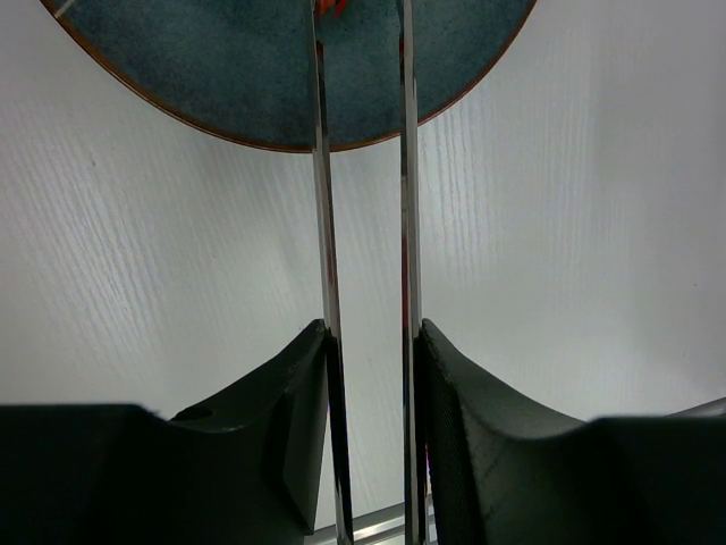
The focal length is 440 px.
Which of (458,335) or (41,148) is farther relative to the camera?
(458,335)

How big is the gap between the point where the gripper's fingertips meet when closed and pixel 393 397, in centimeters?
14.8

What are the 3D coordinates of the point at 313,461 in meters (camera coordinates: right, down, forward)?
(-0.015, 0.050, 0.117)

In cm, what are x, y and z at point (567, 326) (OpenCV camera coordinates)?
(13.2, 3.5, 29.3)

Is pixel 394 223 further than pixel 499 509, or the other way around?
pixel 394 223

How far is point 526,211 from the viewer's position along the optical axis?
0.252 m

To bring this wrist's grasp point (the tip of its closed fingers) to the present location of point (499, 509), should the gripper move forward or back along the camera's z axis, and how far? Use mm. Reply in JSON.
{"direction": "back", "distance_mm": 89}

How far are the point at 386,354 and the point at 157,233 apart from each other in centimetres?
14.4

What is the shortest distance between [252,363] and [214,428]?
198mm

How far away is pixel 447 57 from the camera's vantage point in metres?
0.192

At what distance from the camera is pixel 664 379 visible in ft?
1.103

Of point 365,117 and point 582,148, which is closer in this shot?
point 365,117

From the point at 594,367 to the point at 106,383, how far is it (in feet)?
1.026

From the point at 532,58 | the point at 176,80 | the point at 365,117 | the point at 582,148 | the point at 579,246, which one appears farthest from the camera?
the point at 579,246

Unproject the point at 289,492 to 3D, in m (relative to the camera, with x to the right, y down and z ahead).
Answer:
(-0.015, 0.043, 0.086)

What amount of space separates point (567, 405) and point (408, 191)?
0.685ft

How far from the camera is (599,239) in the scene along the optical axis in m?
0.271

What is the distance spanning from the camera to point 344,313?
25.1 cm

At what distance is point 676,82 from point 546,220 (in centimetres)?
10.1

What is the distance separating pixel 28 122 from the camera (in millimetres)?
183

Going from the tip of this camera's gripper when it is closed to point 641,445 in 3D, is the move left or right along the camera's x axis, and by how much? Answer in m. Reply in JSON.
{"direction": "right", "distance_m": 0.019}

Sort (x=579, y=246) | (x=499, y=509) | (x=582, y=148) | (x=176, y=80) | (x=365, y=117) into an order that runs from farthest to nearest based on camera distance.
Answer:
(x=579, y=246) → (x=582, y=148) → (x=365, y=117) → (x=176, y=80) → (x=499, y=509)

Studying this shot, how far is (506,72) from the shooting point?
0.717 ft

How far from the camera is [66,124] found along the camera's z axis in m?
0.186

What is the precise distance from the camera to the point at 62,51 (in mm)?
177

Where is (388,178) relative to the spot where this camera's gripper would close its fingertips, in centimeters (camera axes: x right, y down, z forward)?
(0.9, -6.7, 7.8)

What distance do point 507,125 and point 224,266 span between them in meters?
0.163
